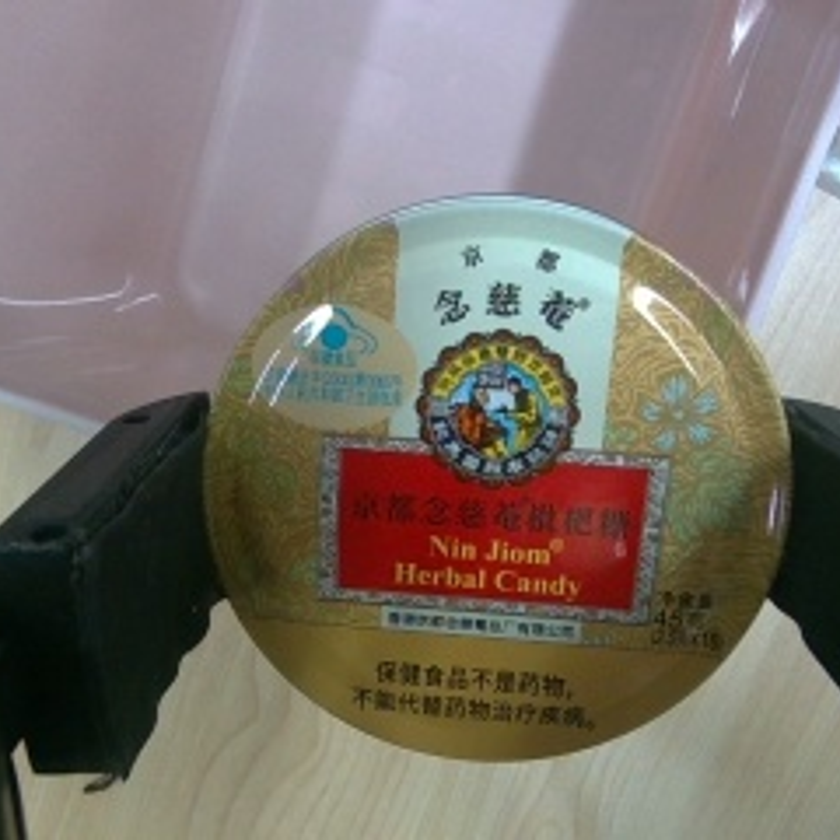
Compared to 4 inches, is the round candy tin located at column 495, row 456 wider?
no
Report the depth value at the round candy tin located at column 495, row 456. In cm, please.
About 8.4 centimetres from the camera.
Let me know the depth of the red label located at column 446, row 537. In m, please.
I'd estimate 0.087 metres.
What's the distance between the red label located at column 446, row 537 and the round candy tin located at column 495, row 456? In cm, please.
It comes to 1.1 centimetres.
